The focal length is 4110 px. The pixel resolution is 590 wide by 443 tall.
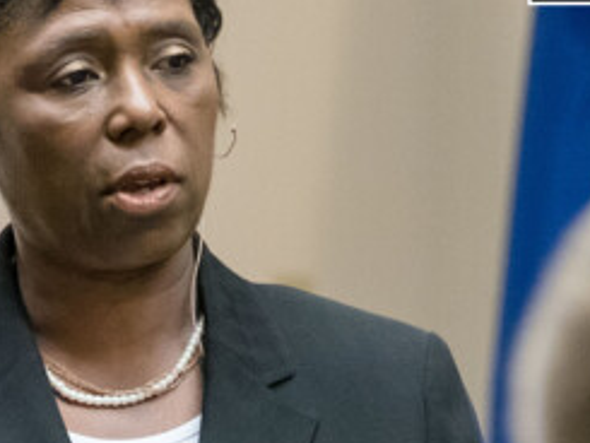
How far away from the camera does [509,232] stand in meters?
6.60

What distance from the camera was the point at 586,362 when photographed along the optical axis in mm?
1750

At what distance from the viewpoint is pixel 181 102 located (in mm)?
4291

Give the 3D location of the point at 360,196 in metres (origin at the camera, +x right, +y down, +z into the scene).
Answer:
(0.11, -0.04, 7.17)

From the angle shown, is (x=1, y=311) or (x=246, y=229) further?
(x=246, y=229)

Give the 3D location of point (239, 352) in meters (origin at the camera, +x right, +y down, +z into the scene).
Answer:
(-0.06, 0.14, 4.34)

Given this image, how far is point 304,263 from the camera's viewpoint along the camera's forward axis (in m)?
7.14

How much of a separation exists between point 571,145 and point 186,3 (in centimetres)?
212

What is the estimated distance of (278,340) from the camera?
4.38 meters

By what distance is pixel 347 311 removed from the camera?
4.51 metres

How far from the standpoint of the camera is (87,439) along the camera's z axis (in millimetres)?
4245

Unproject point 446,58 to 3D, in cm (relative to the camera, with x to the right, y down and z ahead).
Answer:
(26, -28, 717)

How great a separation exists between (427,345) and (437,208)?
2838 millimetres

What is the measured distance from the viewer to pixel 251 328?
4.40m

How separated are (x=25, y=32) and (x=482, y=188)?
9.61ft

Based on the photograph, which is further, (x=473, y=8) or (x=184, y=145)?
(x=473, y=8)

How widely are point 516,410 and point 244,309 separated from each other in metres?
2.43

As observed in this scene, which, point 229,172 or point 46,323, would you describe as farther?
point 229,172

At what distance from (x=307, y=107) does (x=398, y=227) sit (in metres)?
0.27

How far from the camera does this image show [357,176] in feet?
23.5

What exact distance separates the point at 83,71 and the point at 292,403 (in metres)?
0.41
